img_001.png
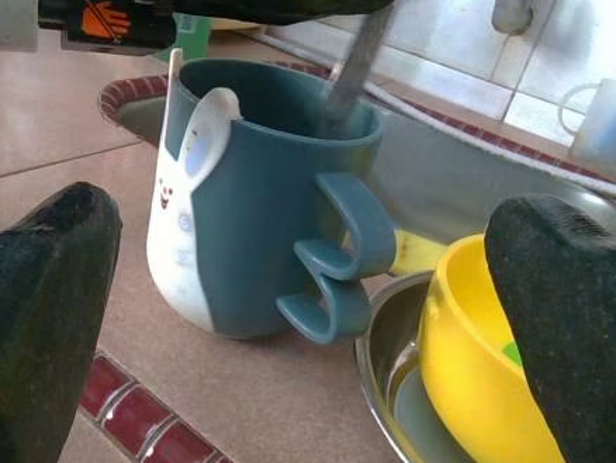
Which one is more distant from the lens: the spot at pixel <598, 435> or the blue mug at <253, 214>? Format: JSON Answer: {"answer": "blue mug at <253, 214>"}
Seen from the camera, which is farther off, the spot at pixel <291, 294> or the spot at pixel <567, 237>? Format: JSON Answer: {"answer": "spot at pixel <291, 294>"}
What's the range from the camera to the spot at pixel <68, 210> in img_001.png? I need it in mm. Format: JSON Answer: {"answer_mm": 82}
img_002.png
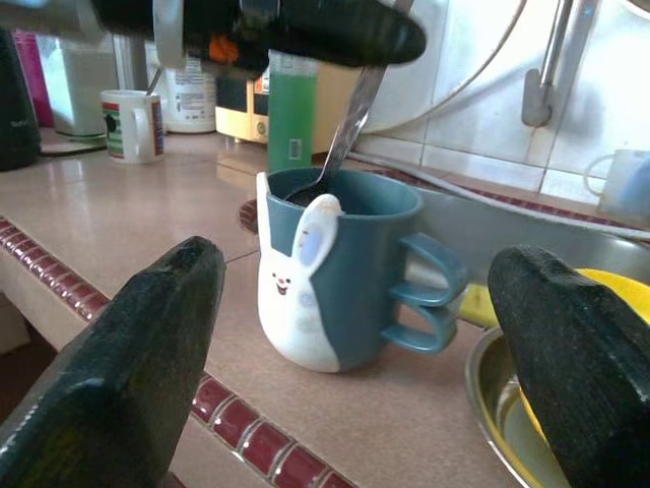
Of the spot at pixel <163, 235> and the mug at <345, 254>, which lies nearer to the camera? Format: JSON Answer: {"answer": "mug at <345, 254>"}
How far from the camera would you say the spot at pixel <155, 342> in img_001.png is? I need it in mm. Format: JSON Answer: {"answer_mm": 216}
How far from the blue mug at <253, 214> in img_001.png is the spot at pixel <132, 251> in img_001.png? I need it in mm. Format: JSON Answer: {"answer_mm": 99}
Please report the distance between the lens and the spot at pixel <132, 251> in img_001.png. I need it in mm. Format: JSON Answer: {"answer_mm": 260}
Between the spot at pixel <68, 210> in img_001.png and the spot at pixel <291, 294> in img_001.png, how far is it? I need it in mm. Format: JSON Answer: {"answer_mm": 129}
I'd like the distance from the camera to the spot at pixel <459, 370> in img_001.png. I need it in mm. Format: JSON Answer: {"answer_mm": 179}
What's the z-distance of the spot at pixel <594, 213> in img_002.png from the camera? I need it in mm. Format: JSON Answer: {"answer_mm": 526}
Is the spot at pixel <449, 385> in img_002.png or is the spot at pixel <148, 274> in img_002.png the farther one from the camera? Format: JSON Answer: {"answer": "spot at pixel <449, 385> in img_002.png"}
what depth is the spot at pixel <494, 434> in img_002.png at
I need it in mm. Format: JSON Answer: {"answer_mm": 158}
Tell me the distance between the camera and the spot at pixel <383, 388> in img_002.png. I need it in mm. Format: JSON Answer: {"answer_mm": 210}
